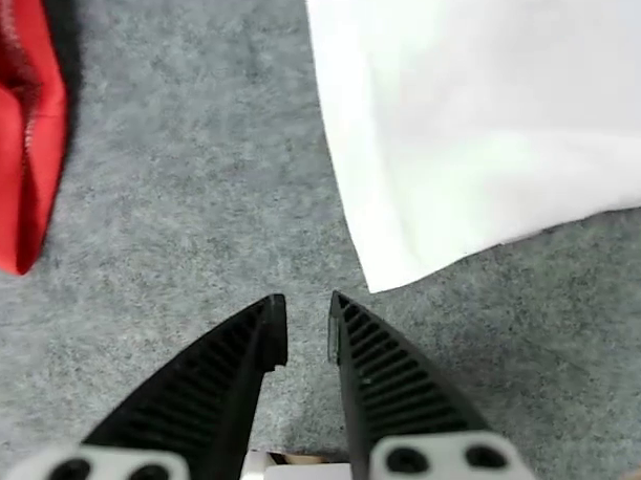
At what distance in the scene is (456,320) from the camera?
0.213 m

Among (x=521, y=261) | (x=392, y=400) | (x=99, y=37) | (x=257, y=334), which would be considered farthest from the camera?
(x=521, y=261)

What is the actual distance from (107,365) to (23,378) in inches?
1.64

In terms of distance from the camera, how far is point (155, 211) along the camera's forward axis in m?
0.192

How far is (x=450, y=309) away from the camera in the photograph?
0.692ft

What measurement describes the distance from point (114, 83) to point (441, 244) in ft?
0.462

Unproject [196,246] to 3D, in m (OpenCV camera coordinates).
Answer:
(-0.052, 0.003, 0.198)

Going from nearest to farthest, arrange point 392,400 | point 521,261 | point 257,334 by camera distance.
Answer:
point 392,400 < point 257,334 < point 521,261

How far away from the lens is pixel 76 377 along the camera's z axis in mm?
222

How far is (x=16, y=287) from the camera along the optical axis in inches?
8.02

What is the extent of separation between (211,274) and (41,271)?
0.239 feet

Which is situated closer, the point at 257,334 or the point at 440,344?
the point at 257,334

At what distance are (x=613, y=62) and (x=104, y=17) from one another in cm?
18.1

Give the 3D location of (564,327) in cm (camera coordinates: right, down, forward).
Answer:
(10.8, 3.9, 21.7)

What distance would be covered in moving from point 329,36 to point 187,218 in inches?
3.52

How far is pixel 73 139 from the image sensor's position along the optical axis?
180 millimetres

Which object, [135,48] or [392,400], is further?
[135,48]

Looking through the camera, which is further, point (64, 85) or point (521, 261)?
point (521, 261)

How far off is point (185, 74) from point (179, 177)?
39 mm

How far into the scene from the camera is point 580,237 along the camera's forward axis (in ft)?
0.658

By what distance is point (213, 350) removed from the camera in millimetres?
107

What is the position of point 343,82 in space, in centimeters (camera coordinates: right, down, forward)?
(0.8, -5.7, 17.3)

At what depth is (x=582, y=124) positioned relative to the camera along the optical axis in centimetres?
18.0
